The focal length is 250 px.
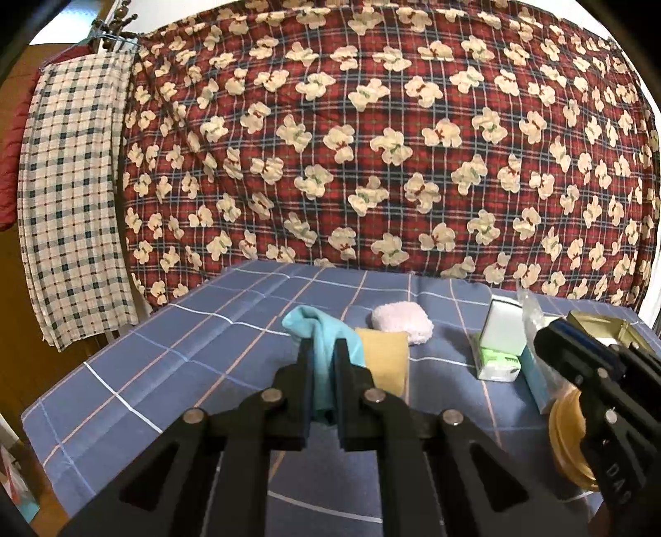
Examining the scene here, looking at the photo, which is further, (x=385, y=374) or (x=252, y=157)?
(x=252, y=157)

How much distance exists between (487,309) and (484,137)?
1.040ft

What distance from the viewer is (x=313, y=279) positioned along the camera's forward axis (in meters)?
0.475

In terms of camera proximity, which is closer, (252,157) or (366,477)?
(366,477)

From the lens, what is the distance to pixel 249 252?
0.604 metres

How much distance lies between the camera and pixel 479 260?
1.477 ft

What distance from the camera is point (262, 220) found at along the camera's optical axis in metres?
0.555

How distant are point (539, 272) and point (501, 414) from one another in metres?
0.436

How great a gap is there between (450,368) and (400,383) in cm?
8.5

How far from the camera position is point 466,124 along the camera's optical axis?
13.51 inches

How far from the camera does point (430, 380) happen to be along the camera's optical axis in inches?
8.97

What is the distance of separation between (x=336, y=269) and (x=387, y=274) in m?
0.107

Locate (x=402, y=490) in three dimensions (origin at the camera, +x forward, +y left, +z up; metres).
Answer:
(0.041, -0.018, -0.047)

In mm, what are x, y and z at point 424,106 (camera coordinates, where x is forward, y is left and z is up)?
(351, -184, 320)

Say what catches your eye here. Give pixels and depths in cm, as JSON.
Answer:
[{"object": "yellow sponge", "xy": [384, 364], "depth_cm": 20.5}]

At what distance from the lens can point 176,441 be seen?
0.053m

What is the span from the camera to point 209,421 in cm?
6.8

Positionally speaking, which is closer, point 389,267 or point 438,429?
point 438,429
